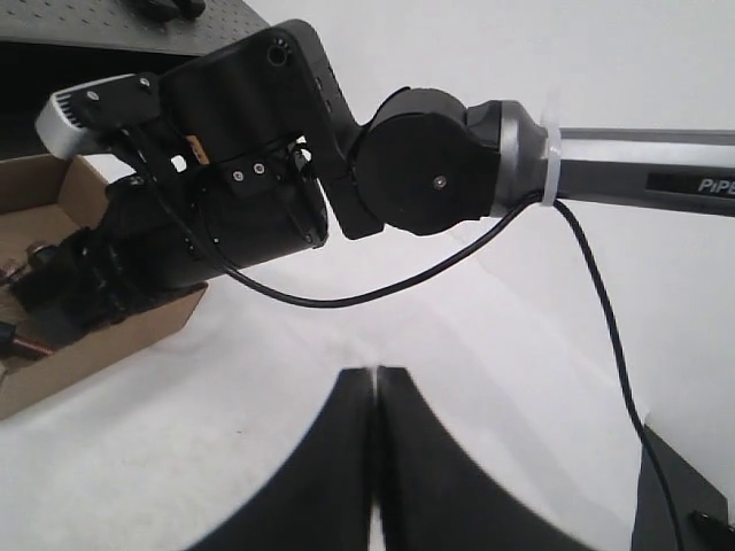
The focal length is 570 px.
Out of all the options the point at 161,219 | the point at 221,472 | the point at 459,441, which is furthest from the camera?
the point at 459,441

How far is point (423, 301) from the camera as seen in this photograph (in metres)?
0.622

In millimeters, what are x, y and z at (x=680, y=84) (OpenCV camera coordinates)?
(318, -170, 584)

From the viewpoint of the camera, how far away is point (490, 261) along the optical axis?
760 mm

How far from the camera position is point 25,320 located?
0.356 metres

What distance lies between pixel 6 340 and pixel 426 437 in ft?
1.043

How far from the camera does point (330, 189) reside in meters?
0.273

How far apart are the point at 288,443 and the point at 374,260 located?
0.895 ft

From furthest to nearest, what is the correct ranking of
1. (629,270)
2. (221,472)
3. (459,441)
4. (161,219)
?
(629,270), (459,441), (221,472), (161,219)

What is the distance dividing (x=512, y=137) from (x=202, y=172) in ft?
0.478

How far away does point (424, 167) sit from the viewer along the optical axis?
264mm

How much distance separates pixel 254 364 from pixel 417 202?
0.729 feet

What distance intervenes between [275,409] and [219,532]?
14.23 inches

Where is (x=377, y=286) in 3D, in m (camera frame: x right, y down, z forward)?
(0.009, 0.037, 0.594)

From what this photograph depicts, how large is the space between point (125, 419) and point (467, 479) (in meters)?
0.325

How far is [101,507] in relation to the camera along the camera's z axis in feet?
1.004

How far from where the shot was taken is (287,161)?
0.856ft

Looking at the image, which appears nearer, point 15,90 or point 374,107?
point 15,90

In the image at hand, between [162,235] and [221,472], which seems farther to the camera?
[221,472]

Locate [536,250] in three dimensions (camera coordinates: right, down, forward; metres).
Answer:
(0.214, 0.000, 0.722)

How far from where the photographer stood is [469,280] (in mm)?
712

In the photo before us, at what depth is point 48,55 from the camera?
1.671ft

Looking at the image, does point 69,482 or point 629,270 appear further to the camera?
point 629,270
